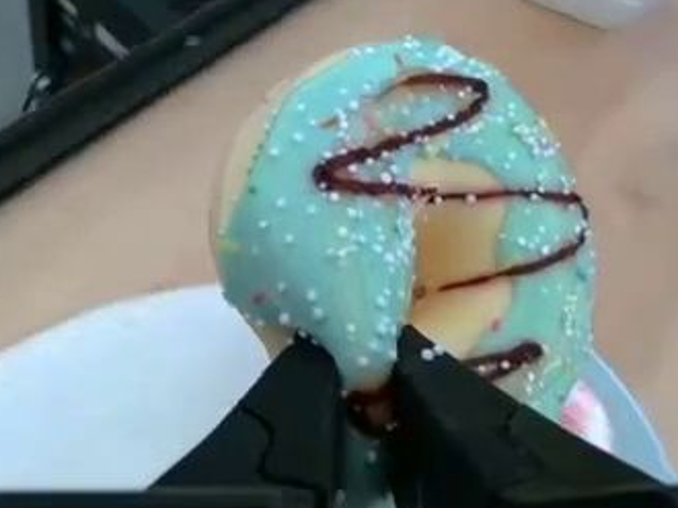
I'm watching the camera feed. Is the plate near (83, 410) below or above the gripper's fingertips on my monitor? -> Below.
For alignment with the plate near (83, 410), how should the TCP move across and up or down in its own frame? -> Left 3.4 inches / down 3.7 inches.
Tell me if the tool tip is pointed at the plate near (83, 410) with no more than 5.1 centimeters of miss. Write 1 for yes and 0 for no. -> 0
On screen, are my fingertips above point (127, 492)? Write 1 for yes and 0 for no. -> 1.
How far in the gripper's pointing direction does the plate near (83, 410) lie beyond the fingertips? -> 4.4 inches.
